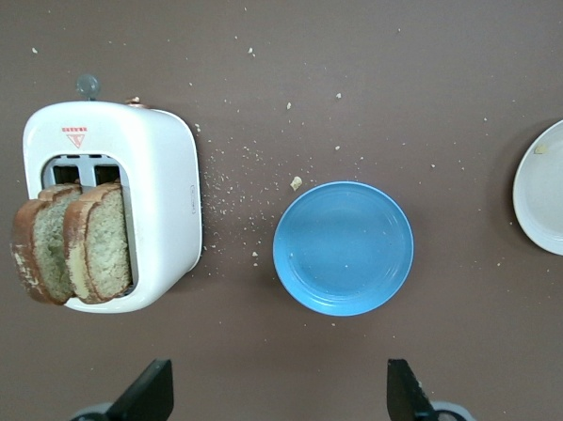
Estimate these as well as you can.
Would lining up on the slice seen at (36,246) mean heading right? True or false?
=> false
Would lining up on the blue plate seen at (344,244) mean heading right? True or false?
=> true
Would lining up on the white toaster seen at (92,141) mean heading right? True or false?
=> false
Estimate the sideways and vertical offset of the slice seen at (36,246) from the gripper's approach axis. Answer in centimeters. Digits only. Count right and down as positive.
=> (-22.0, -3.5)
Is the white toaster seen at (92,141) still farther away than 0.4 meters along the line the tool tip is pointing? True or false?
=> false
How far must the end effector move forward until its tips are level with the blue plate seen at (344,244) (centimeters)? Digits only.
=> 37.1
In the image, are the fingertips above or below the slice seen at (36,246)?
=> below
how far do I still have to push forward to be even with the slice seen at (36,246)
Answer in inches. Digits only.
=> 5.9
